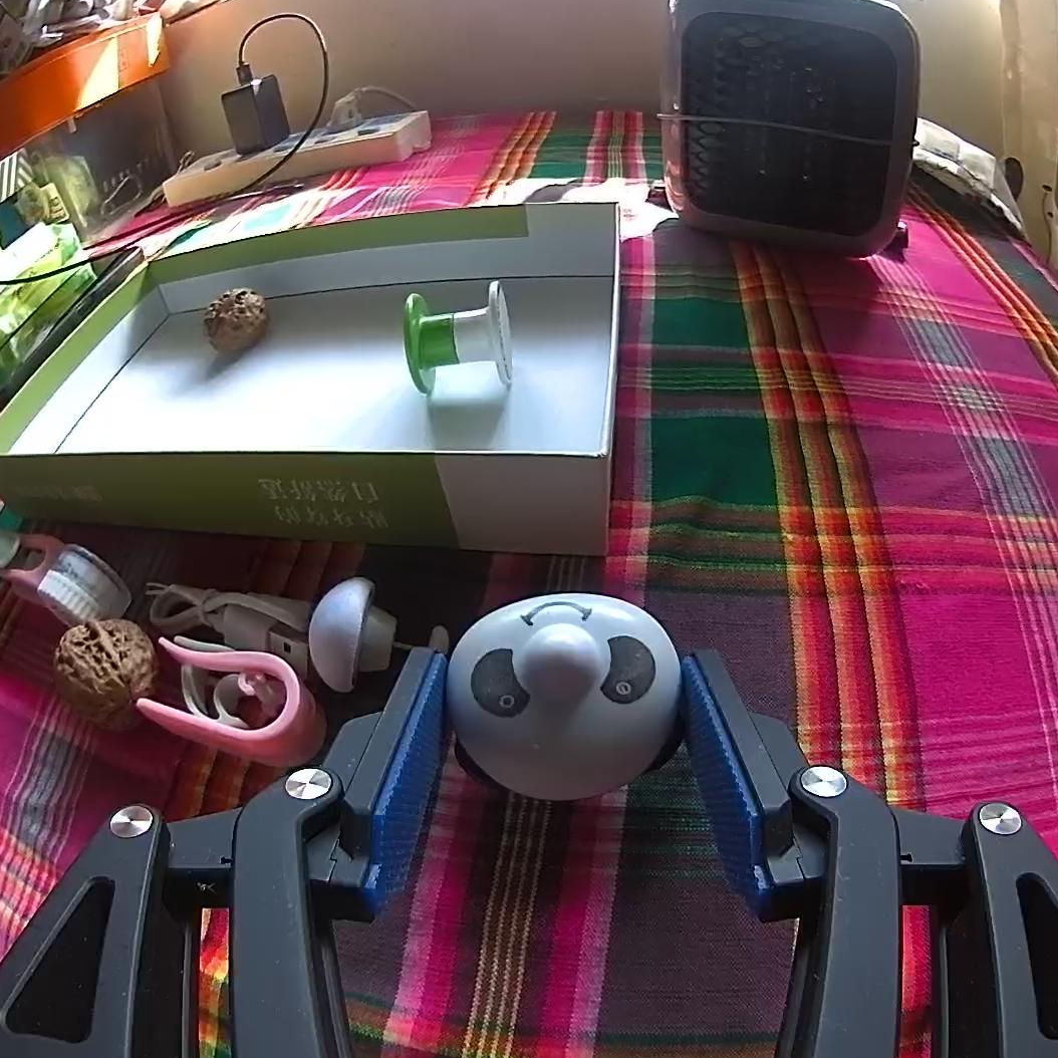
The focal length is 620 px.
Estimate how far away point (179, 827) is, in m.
0.068
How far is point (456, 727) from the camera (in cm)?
11.1
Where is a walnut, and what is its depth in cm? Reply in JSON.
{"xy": [237, 320], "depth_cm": 22.3}
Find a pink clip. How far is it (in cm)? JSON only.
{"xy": [242, 705], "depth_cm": 12.2}
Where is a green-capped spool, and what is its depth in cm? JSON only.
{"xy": [458, 338], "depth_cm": 18.9}
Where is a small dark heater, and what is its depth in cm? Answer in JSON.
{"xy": [789, 112], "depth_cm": 20.8}
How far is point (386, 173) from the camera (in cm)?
38.8
